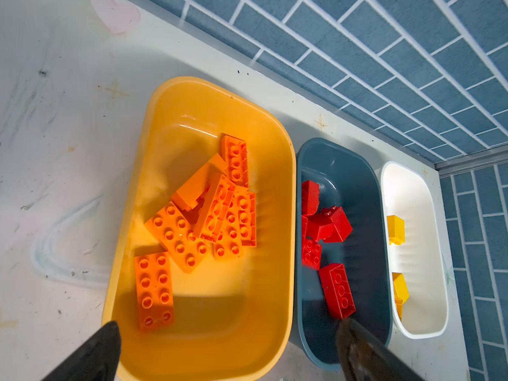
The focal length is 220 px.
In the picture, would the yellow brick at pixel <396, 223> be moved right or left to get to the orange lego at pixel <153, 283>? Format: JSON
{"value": "left"}
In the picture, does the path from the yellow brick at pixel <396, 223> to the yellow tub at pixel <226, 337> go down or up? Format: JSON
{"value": "down"}
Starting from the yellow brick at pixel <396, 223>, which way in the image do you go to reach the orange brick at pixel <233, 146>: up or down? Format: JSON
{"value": "up"}
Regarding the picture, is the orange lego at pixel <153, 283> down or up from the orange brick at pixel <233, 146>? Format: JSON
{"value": "down"}
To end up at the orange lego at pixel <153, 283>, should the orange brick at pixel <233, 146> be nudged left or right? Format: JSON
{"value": "left"}
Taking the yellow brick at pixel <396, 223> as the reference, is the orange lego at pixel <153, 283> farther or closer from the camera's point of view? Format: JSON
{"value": "closer"}
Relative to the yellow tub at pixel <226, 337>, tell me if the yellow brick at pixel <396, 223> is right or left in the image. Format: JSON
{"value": "right"}
